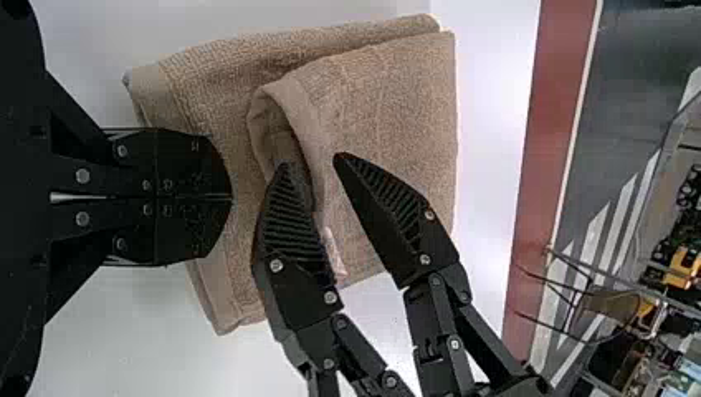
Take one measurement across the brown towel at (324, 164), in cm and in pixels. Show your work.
Actual size ≈ 16.8 cm
Edges: (280, 33), (363, 279)
Size in the image = sqrt((363 - 280)^2 + (279 - 33)^2) = 260 px
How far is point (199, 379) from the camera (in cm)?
25.5
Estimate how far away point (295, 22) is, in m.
0.216
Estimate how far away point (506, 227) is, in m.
0.510
